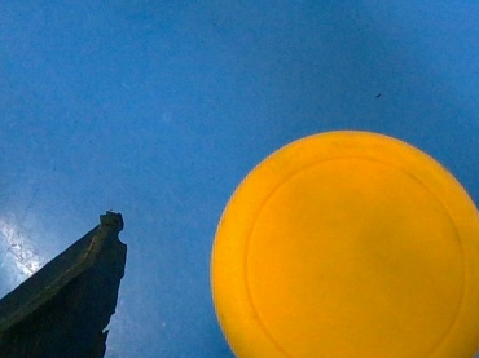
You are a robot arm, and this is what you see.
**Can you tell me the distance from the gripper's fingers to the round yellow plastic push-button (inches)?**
1.3

